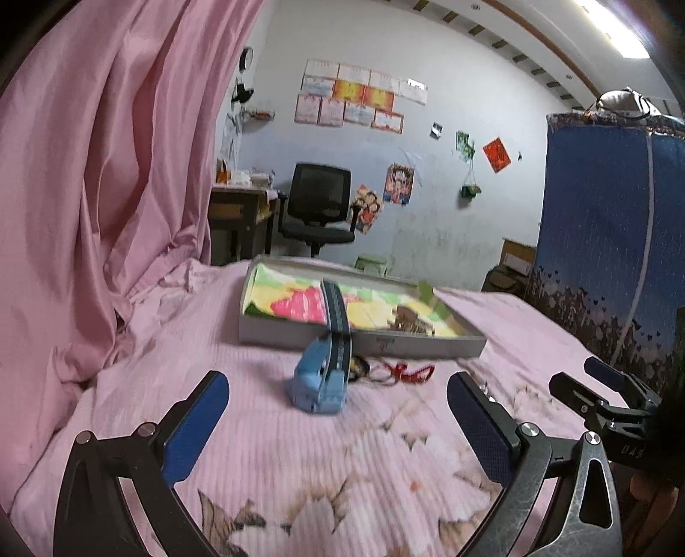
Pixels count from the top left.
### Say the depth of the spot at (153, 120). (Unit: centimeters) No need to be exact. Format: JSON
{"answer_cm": 33}

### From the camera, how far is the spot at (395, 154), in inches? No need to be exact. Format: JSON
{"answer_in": 80}

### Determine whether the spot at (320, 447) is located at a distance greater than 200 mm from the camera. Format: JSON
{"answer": false}

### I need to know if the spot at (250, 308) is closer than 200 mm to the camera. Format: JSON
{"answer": false}

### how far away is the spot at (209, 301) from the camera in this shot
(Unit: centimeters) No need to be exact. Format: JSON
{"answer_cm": 34}

